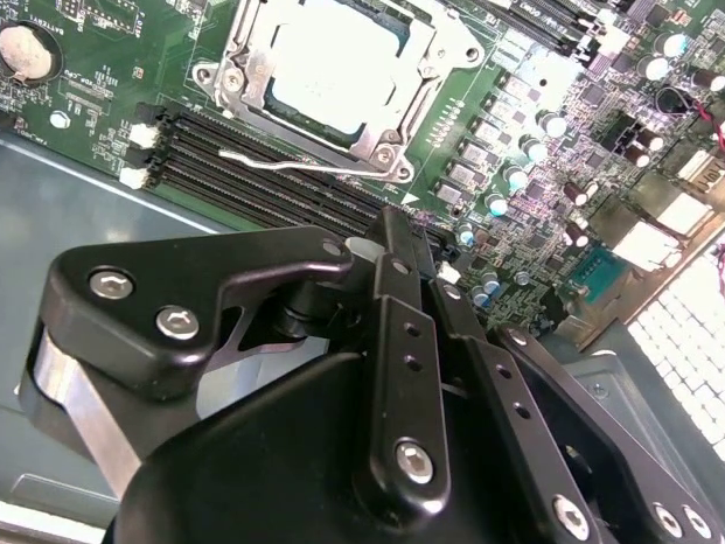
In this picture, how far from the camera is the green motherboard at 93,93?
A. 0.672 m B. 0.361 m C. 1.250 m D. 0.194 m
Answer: D
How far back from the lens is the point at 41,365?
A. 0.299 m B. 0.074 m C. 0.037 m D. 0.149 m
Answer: B
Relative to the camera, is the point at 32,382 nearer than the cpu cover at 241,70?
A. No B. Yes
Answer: B
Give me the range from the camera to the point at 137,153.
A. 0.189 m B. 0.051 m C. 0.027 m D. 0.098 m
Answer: A
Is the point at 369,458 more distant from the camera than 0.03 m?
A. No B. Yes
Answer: B
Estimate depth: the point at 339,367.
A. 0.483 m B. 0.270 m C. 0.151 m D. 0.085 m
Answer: D
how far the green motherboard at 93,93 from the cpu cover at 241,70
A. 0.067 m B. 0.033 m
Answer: A
